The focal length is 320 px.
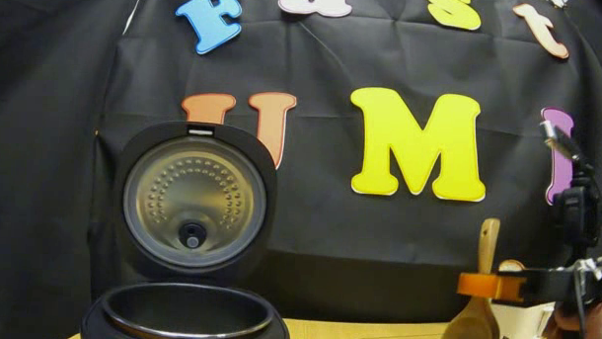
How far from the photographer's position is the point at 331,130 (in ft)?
2.541

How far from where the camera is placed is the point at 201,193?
40.8 cm

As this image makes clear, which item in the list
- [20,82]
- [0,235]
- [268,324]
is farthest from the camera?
[20,82]

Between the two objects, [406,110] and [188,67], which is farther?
[188,67]

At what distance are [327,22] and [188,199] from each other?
0.737 m

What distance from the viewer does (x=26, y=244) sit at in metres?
0.552

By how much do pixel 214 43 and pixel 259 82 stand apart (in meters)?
0.232

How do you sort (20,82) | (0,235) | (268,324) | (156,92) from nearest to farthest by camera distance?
(268,324)
(0,235)
(20,82)
(156,92)

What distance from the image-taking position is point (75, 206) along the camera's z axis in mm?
708

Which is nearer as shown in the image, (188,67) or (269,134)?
(269,134)

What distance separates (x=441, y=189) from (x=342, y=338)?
433 mm

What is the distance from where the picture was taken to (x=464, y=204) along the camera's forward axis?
26.46 inches

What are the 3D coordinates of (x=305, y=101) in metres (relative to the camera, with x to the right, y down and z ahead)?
(0.019, -0.202, 0.808)

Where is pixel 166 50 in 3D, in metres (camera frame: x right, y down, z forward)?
(-0.413, -0.470, 0.917)

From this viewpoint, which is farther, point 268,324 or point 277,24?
point 277,24

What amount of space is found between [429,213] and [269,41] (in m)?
0.684

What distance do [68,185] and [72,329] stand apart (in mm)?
502

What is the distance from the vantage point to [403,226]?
694 millimetres

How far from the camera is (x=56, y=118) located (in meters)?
0.682

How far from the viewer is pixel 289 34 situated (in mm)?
867

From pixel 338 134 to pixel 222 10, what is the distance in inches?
24.50

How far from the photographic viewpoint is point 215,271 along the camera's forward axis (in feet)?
1.323

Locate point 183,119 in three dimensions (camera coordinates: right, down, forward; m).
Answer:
(-0.325, -0.171, 0.839)
